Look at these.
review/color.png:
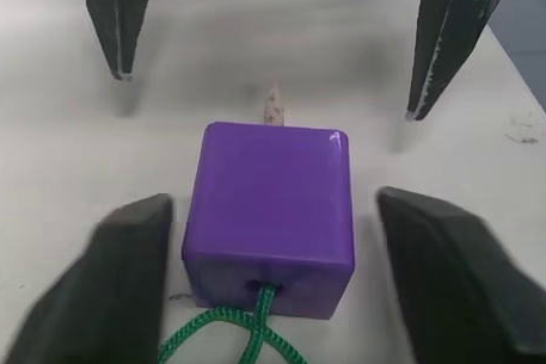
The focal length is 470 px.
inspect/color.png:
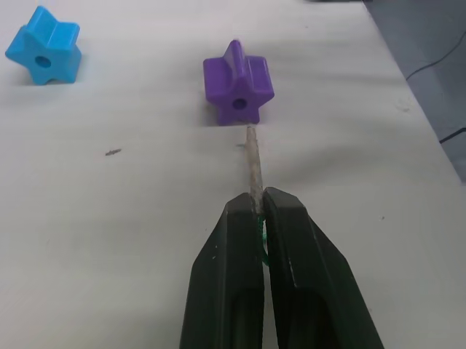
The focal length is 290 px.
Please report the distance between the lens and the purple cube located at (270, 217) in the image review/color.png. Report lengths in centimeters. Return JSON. {"value_cm": 8.4}
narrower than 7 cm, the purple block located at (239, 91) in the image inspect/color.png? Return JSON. {"value": true}
